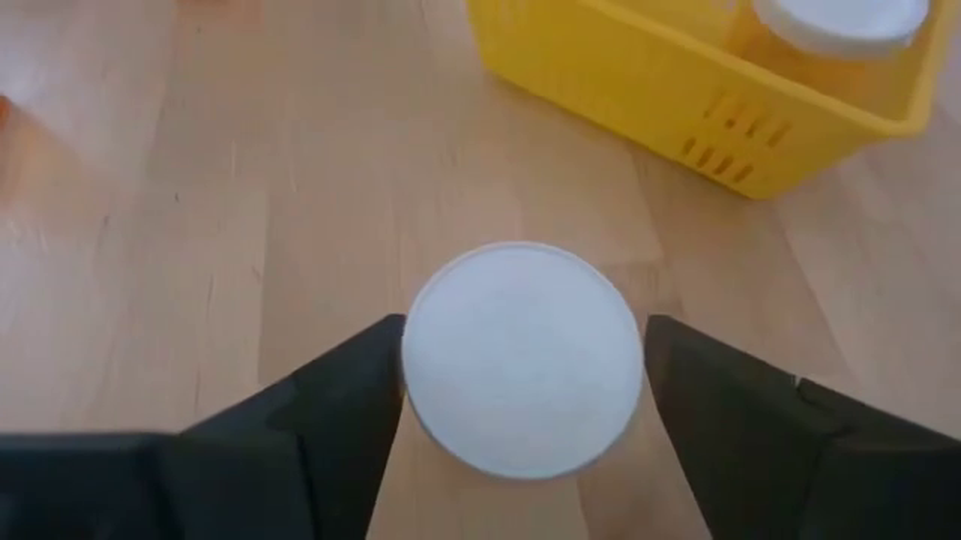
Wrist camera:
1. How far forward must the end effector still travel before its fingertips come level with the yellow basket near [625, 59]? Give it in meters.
0.074
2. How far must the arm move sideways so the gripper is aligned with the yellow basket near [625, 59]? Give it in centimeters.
3.7 right
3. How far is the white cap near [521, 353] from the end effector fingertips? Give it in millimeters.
26
